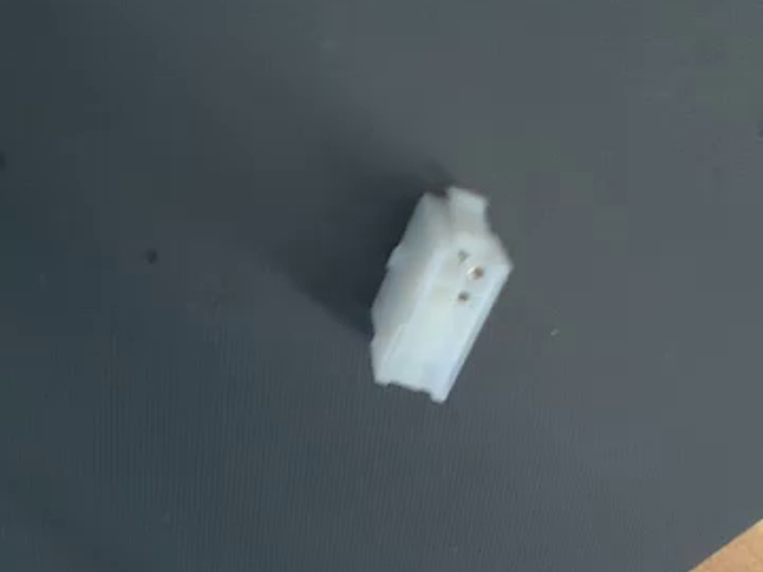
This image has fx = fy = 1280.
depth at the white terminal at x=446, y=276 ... 0.197 m.
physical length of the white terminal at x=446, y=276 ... 0.033 m.
